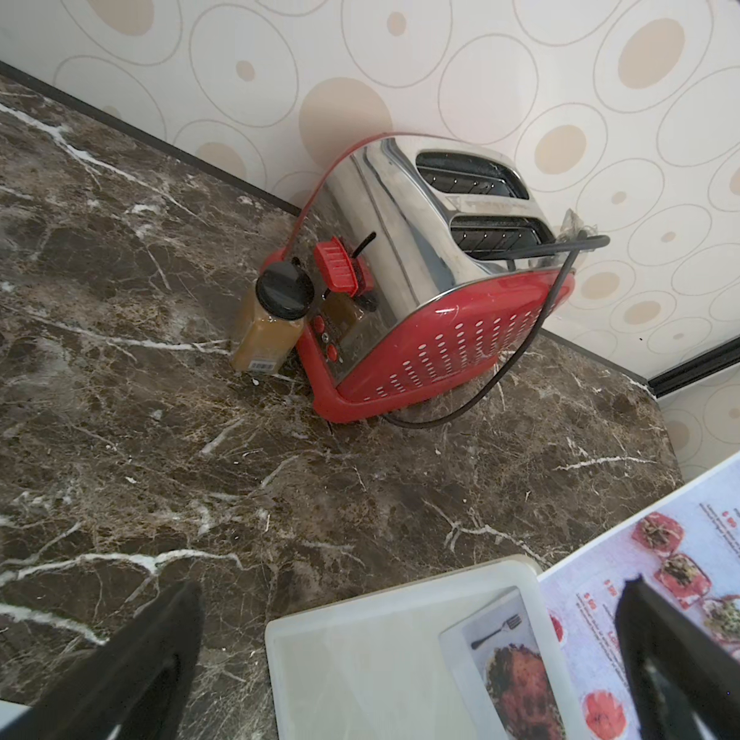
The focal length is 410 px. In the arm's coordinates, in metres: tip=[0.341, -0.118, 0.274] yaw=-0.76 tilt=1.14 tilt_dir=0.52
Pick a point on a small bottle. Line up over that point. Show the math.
Small bottle: at (274, 306)
Where the gripper would land: (201, 645)
Error right in the image ~ -0.017 m (measured parallel to the ground, though from here the point appears right of the landing spot)
Error up in the image ~ 0.199 m
Image right, in the arm's axes = (cos(yaw), sin(yaw)) = (cos(-0.76), sin(-0.76)) = (0.725, -0.689)
Image up, in the arm's axes = (-sin(yaw), cos(yaw)) = (0.689, 0.725)
Move = error right * image right + error up * image up = -0.017 * (0.725, -0.689) + 0.199 * (0.689, 0.725) = (0.125, 0.156) m
Target = tip + move = (0.341, -0.118) + (0.125, 0.156) = (0.466, 0.038) m
Length of the move = sqrt(0.125**2 + 0.156**2) = 0.200 m
Lined up to begin with (within 0.02 m)? 0.200 >= 0.02, so no
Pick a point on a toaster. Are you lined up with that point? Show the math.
Toaster: at (419, 242)
Where the gripper would land: (201, 645)
Error right in the image ~ 0.059 m
Error up in the image ~ 0.231 m
Image right, in the arm's axes = (cos(yaw), sin(yaw)) = (cos(-0.76), sin(-0.76)) = (0.725, -0.689)
Image up, in the arm's axes = (-sin(yaw), cos(yaw)) = (0.689, 0.725)
Move = error right * image right + error up * image up = 0.059 * (0.725, -0.689) + 0.231 * (0.689, 0.725) = (0.202, 0.127) m
Target = tip + move = (0.341, -0.118) + (0.202, 0.127) = (0.543, 0.009) m
Length of the move = sqrt(0.202**2 + 0.127**2) = 0.239 m
Lined up (within 0.02 m)? 0.239 >= 0.02, so no
